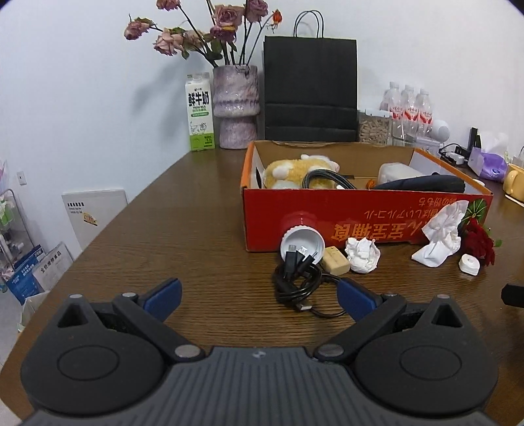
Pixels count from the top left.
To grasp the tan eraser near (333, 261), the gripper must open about 2.9 centimetres.
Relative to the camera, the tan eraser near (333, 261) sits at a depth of 22.0 centimetres.
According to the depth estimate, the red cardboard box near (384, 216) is 22.6 centimetres from the camera.
